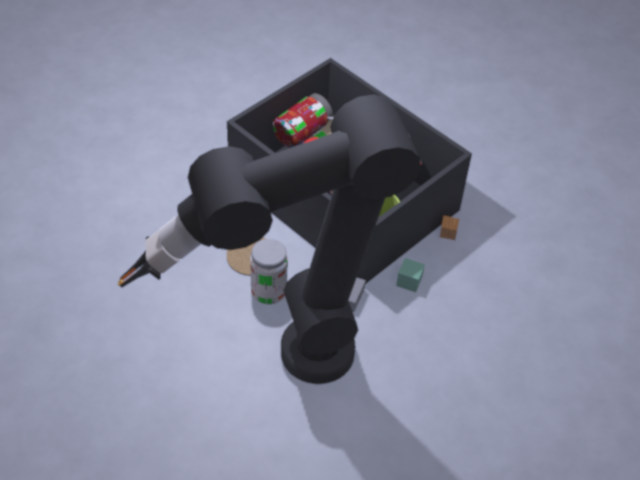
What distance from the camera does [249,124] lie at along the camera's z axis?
6.942ft

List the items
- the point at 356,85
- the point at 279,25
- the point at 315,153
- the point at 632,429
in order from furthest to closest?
the point at 279,25
the point at 356,85
the point at 632,429
the point at 315,153

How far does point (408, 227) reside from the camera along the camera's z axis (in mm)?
2017

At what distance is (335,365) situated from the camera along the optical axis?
6.089 feet

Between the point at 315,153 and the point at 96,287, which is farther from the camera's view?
the point at 96,287

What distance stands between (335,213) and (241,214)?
0.586 ft

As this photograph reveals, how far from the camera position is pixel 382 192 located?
1.522 meters

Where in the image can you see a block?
[357, 293]

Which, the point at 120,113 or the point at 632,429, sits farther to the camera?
the point at 120,113

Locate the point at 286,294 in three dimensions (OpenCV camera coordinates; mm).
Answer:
(-60, 97, 1818)

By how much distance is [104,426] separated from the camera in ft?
5.890

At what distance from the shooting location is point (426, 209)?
2.030m

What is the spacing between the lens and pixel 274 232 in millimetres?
2104

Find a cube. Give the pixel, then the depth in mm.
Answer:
[410,275], 1991 mm

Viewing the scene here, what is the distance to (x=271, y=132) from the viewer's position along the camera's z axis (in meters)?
2.194

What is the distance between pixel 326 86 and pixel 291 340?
640 millimetres

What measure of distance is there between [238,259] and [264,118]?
31.3 cm

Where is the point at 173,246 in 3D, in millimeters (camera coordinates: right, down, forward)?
(-221, 10, 1541)

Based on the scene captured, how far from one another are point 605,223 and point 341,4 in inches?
35.97
